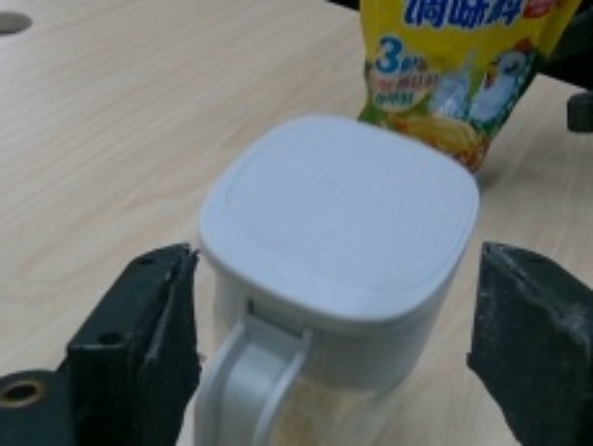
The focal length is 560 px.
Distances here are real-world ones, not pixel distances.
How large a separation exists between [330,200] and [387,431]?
0.120 meters

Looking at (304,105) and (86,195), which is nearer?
(86,195)

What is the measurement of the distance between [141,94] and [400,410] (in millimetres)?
294

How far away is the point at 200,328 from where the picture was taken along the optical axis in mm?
269

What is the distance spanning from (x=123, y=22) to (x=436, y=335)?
0.395 m

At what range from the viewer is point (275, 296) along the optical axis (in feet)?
0.486

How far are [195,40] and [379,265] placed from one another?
1.284 ft

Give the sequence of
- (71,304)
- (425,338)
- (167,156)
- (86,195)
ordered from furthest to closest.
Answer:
(167,156) → (86,195) → (71,304) → (425,338)

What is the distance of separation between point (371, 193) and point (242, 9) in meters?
0.430

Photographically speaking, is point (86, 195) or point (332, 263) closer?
point (332, 263)

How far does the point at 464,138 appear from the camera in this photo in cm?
33.7

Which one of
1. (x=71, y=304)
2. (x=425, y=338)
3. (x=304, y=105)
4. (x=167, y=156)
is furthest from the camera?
(x=304, y=105)

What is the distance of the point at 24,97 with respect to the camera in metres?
0.399

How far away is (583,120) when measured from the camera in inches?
12.55

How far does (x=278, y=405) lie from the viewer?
0.148 metres

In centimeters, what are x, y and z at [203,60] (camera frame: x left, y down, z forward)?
(7.7, -13.3, 46.7)

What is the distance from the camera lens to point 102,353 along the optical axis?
0.072 m

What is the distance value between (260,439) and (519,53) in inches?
10.70

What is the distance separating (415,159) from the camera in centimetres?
19.2

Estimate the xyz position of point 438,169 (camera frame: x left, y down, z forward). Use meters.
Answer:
(-0.048, -0.018, 0.189)

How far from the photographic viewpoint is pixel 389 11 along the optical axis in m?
0.297

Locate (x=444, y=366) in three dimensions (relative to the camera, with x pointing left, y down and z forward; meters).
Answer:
(-0.070, 0.069, 0.266)

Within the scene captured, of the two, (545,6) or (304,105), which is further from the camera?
(304,105)
